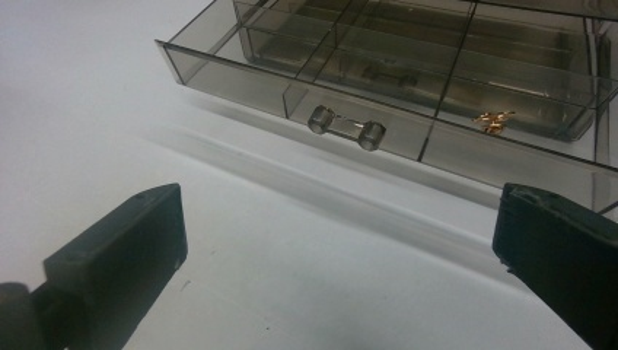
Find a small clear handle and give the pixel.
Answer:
(346,130)

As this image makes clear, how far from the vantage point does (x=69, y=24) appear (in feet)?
1.03

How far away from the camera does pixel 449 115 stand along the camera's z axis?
8.11 inches

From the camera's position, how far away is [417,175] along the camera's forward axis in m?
0.18

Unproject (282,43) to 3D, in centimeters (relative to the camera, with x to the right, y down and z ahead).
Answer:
(-1.8, -9.2, 22.0)

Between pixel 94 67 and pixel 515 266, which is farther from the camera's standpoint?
pixel 94 67

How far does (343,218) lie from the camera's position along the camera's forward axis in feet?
0.55

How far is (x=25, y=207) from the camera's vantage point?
17.8 cm

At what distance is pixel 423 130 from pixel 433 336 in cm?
8.6

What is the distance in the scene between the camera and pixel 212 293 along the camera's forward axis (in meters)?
0.14

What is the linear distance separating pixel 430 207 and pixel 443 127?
5.6 cm

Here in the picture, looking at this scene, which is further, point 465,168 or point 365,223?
point 365,223

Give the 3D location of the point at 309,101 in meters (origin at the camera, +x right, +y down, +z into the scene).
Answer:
(0.001, -0.035, 0.151)

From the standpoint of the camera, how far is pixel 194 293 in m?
0.14

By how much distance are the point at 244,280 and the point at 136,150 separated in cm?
11.6

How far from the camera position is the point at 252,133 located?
20.7 cm

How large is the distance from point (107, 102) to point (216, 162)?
0.11 m

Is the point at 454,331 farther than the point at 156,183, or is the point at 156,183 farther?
the point at 156,183
